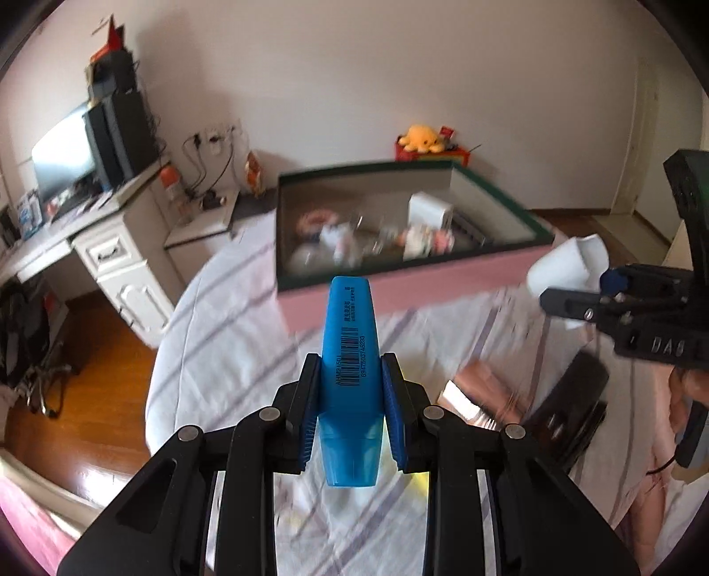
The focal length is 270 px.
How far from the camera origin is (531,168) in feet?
4.759

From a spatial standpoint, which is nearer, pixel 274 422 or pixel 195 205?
pixel 274 422

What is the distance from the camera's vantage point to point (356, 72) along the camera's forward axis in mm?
945

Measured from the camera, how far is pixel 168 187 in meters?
0.839

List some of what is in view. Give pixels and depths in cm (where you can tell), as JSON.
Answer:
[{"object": "white desk", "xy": [67, 231]}, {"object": "pink box", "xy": [399, 293], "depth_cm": 22.4}, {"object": "blue highlighter", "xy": [350, 355], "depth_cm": 11.2}]

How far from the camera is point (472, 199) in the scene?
1.193 ft

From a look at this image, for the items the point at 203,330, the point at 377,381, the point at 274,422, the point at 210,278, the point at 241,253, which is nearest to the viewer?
the point at 274,422

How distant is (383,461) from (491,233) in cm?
29.8

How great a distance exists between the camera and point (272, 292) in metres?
0.265

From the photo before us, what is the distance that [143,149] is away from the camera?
0.777m

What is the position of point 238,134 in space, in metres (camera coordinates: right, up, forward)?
(-0.500, 0.717, 1.027)

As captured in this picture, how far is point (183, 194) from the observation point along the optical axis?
92.5cm

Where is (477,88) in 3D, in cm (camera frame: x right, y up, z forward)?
(70.2, 110.4, 105.0)

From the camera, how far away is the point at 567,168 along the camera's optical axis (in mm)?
1478

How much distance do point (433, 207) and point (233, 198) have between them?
1074 millimetres

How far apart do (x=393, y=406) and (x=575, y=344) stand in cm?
22.9

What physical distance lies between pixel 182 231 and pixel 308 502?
3.678 feet

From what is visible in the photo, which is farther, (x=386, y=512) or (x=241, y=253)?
(x=241, y=253)
